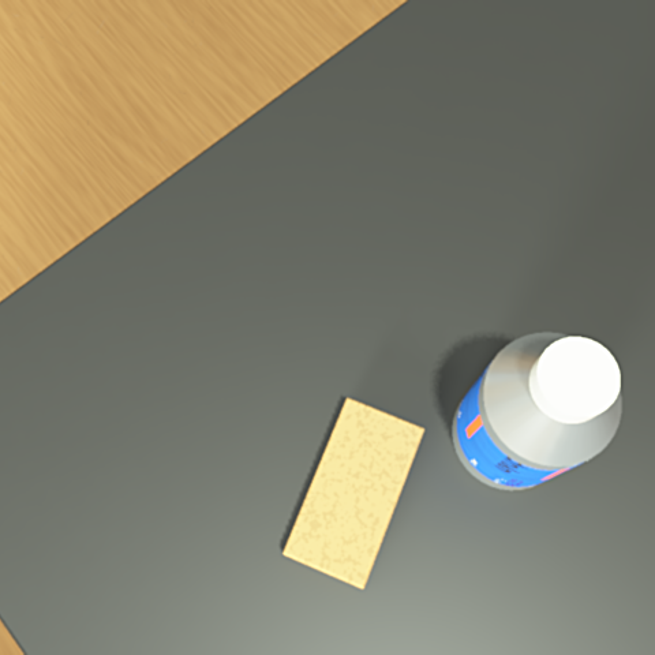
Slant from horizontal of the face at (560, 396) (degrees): 0
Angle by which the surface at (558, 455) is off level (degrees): 58
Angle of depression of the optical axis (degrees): 73
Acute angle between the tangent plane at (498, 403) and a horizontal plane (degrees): 58
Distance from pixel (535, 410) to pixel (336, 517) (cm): 12
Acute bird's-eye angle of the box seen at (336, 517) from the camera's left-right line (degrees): 68
